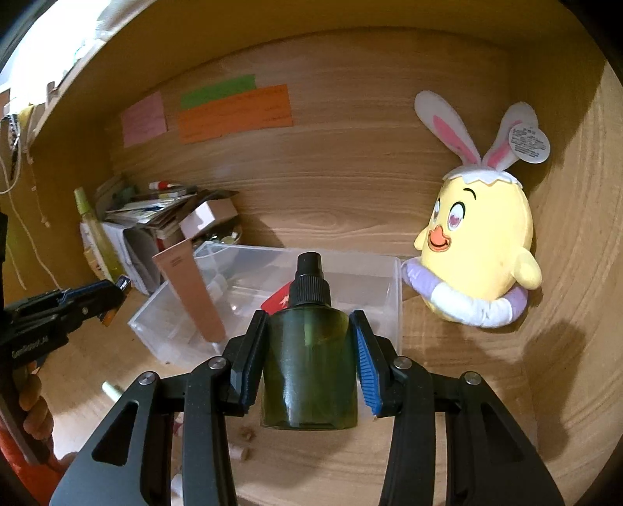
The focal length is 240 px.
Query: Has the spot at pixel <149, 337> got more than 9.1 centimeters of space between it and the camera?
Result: yes
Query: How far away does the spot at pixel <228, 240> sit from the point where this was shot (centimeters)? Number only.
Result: 36
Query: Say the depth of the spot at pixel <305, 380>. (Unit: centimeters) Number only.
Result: 8
